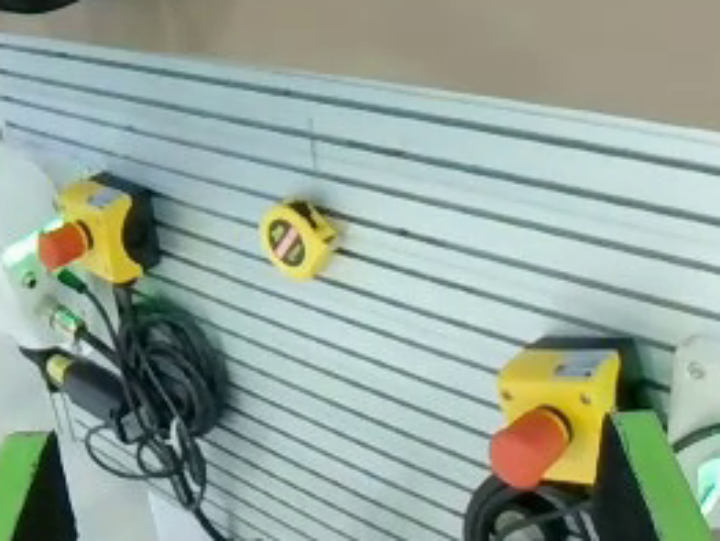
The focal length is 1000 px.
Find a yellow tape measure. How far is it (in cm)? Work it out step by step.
Position in the image: (300, 237)
Opposite edges: (270, 210), (324, 265)
Size in pixels = sqrt((324 - 270)^2 + (265 - 210)^2) = 77 px
Physical size: about 5.9 cm
Depth = focal length * physical size / size in pixels = 1000 * 5.9 / 77 = 76.6 cm
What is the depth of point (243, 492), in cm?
98.3
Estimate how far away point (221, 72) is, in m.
0.780
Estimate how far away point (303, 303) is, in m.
0.806
